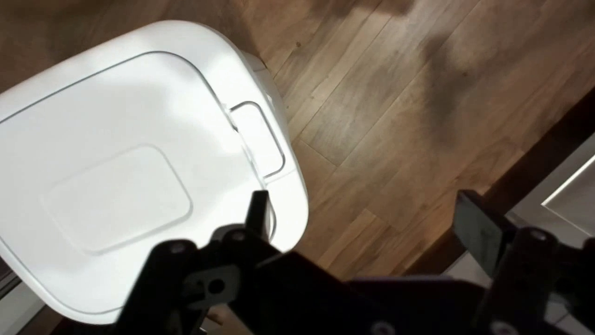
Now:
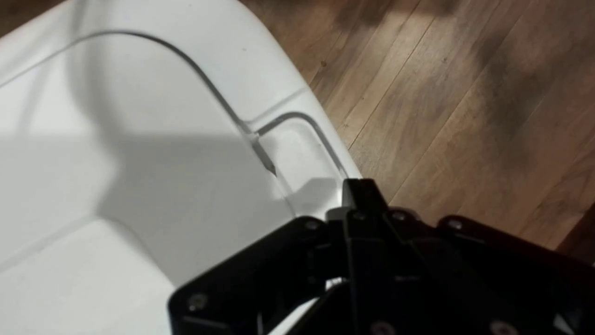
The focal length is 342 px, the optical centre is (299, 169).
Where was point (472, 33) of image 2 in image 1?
[420, 33]
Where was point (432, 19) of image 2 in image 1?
[389, 18]
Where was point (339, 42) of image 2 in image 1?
[313, 28]
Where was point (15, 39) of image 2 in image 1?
[108, 50]
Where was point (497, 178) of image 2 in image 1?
[427, 152]
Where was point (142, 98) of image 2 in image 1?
[173, 87]
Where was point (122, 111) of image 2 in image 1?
[162, 93]
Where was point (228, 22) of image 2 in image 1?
[219, 53]
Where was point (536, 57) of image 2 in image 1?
[469, 58]
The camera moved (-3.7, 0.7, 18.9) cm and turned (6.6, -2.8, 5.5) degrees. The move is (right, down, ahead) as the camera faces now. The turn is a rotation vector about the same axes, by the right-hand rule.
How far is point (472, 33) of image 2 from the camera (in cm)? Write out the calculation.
Match in image 1: (420, 33)
Lens distortion: small
Without the rotation = (420, 33) rotated by (-6.6, 2.8, -5.5) degrees = (422, 64)
Parallax in x = 422 - 472 = -50 px
Pixels from centre = 422 - 299 = 123 px
Depth = (focal length * move right - pixels from centre * move ahead) / parallax = (342 * (-3.7) - 123 * 18.9) / (-50) = (-1265.4 - 2324.7) / (-50) = -3590.1 / (-50) = 71.8 cm
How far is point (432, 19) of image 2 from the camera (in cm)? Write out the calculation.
Match in image 1: (389, 18)
Lens distortion: small
Without the rotation = (389, 18) rotated by (-6.6, 2.8, -5.5) degrees = (390, 53)
Parallax in x = 390 - 432 = -42 px
Pixels from centre = 390 - 299 = 91 px
Depth = (focal length * move right - pixels from centre * move ahead) / parallax = (342 * (-3.7) - 91 * 18.9) / (-42) = (-1265.4 - 1719.9) / (-42) = -2985.3 / (-42) = 71.1 cm
